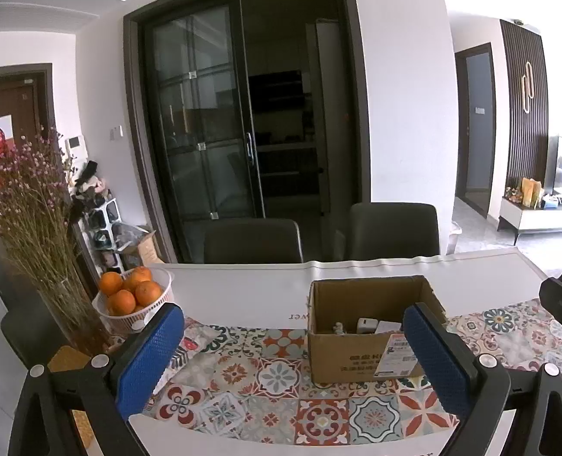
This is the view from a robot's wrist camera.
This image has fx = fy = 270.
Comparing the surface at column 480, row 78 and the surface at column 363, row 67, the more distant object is the surface at column 480, row 78.
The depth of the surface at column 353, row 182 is 1.77 m.
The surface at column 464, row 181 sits 3.23 m from the camera.
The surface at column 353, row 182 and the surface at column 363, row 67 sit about 0.79 m from each other.
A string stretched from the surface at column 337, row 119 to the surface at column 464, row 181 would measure 2.83 m.
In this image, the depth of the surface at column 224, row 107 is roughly 1.61 m.
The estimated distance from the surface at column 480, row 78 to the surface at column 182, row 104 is 3.52 m.
